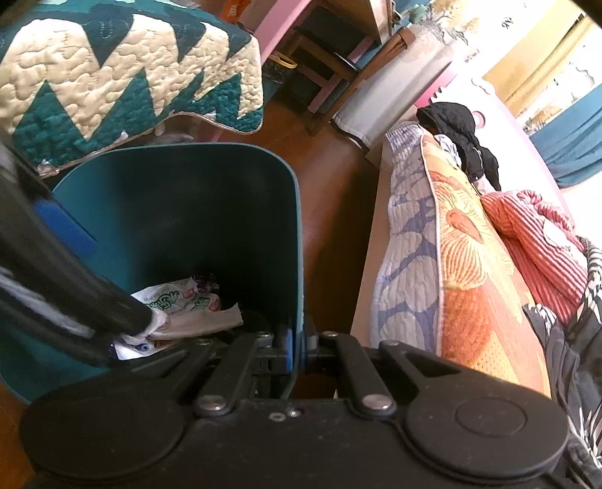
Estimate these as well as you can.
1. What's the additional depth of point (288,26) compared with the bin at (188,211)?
~22.5 cm
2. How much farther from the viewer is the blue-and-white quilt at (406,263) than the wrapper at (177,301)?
~8.8 cm
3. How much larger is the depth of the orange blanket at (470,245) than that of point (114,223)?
~9.7 cm
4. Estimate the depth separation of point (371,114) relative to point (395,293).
~119.7 cm
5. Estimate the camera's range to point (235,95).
~51.8 cm
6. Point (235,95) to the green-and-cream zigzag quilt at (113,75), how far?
~33.9 cm
